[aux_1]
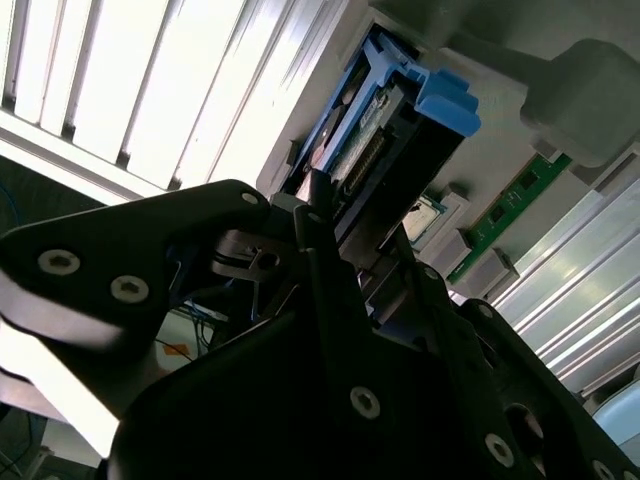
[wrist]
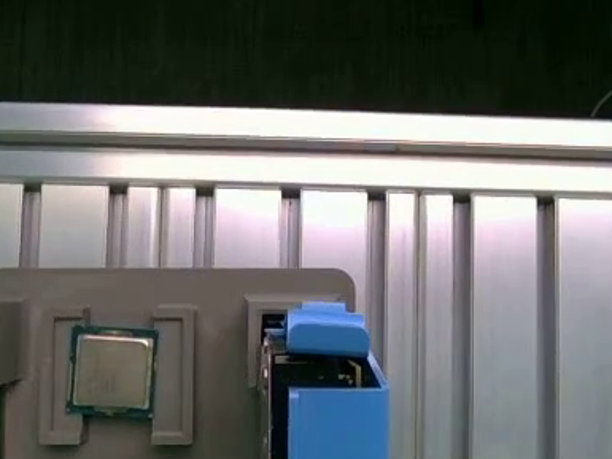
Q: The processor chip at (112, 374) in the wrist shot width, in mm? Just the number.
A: 36
